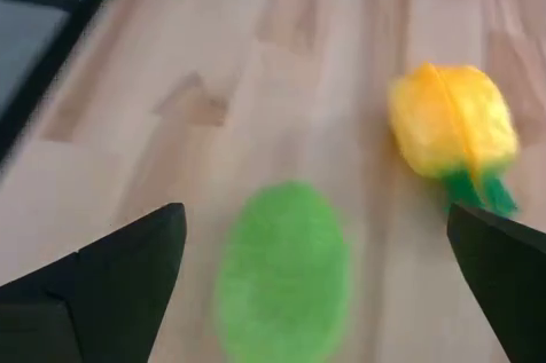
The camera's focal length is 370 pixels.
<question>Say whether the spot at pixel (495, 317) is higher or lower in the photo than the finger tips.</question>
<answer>The spot at pixel (495, 317) is lower in the photo.</answer>
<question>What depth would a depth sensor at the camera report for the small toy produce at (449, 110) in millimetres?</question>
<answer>Approximately 148mm.</answer>
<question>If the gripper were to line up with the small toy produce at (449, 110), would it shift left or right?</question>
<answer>Right!</answer>
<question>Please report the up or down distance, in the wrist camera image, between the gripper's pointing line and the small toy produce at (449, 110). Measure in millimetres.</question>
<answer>Moving 20mm up aligns it.</answer>
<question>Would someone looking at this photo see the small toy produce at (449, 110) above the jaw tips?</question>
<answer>Yes.</answer>
